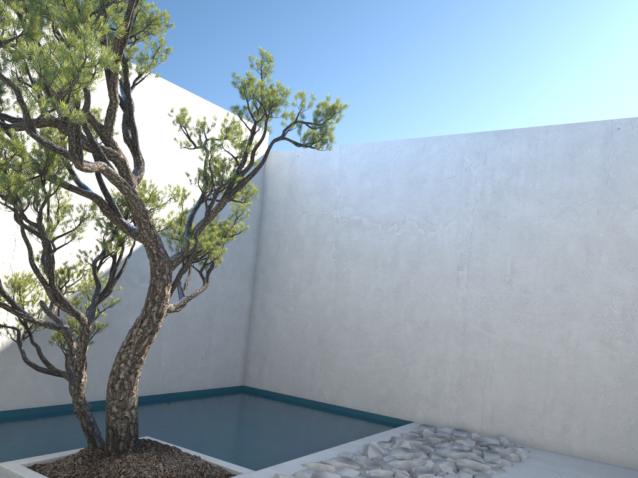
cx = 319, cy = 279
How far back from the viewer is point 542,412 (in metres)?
4.59

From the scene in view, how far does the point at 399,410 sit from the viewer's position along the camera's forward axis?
5.30 meters

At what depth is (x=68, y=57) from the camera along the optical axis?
198 cm

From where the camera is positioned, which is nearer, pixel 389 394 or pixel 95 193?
pixel 95 193

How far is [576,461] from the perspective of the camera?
14.0 feet

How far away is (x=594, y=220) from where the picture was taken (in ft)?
14.8

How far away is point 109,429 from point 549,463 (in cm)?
314

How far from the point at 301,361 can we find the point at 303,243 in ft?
4.24

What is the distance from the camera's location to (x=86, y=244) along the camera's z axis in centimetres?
464

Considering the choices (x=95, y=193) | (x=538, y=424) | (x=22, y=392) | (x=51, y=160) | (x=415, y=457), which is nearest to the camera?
(x=51, y=160)

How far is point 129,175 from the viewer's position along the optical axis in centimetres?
305

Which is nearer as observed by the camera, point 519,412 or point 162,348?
point 519,412

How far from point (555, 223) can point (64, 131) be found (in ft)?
12.5

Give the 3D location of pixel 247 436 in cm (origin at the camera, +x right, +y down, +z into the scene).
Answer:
(-56, 122, 426)

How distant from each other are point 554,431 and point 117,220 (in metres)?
3.74

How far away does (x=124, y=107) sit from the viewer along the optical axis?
3319 millimetres

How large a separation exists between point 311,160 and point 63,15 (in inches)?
164

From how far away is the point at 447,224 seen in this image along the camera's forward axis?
205 inches

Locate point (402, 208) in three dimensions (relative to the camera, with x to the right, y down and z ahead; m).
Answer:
(0.83, -0.70, 5.47)

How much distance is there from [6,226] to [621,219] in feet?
15.6

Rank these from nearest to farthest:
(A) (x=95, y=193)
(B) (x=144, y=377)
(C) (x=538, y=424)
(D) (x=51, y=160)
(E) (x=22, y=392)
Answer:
(D) (x=51, y=160)
(A) (x=95, y=193)
(E) (x=22, y=392)
(C) (x=538, y=424)
(B) (x=144, y=377)

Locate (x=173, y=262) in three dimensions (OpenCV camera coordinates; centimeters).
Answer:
(-83, -10, 316)

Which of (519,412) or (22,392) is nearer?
(22,392)
